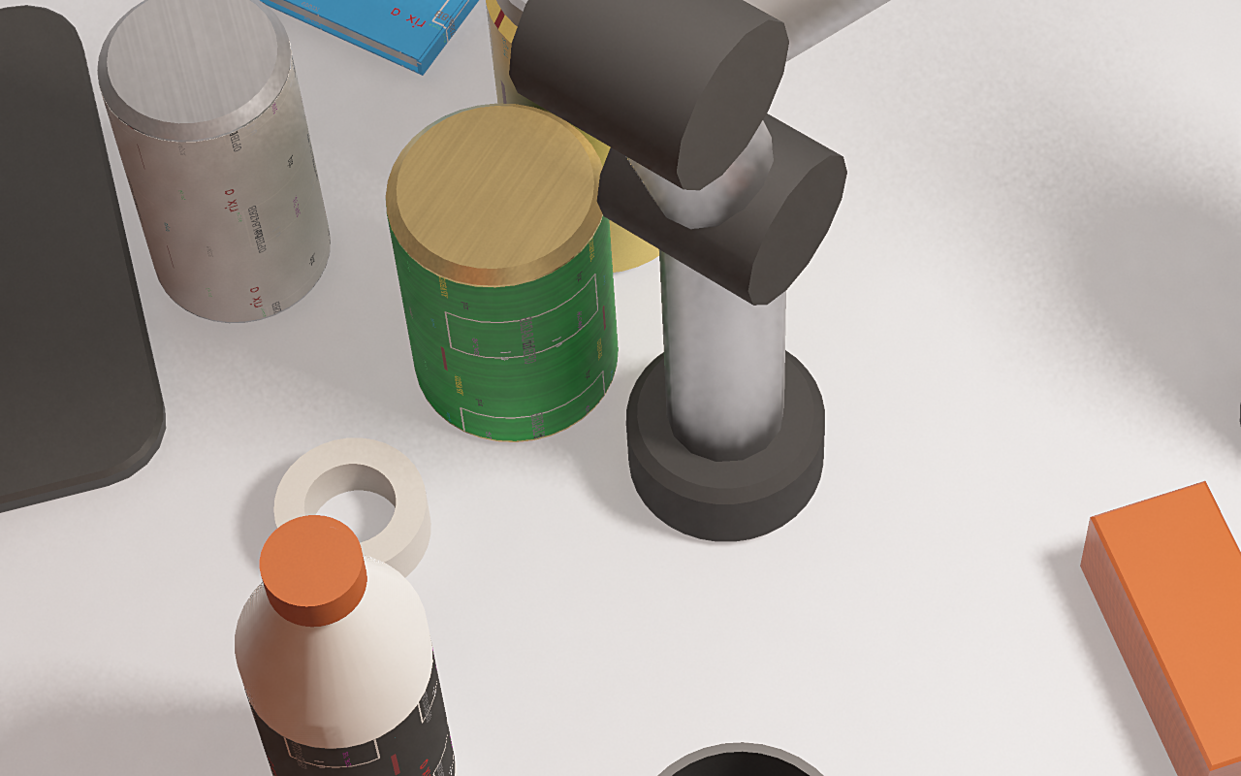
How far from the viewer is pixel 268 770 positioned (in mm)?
1027

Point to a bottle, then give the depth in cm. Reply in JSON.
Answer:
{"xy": [339, 661], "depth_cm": 89.8}

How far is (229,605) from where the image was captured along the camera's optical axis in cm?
106.0

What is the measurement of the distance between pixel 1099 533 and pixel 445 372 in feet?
0.757

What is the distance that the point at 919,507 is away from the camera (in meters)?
1.070

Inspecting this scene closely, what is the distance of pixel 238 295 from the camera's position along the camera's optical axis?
1099 millimetres

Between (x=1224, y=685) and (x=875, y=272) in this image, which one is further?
(x=875, y=272)

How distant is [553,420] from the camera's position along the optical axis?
1.077 m

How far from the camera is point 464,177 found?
101.6cm

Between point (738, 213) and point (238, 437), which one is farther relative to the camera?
point (238, 437)

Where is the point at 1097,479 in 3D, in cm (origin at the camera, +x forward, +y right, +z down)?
(107.3, 16.8, 3.2)

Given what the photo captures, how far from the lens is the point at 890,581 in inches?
41.54

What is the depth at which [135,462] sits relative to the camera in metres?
1.082

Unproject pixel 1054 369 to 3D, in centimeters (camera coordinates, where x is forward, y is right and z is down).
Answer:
(109.7, 15.6, -0.7)

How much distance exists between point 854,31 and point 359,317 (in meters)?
0.226

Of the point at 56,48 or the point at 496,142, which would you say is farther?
the point at 56,48

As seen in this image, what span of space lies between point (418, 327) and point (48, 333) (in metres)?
0.151

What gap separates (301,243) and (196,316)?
0.055 m
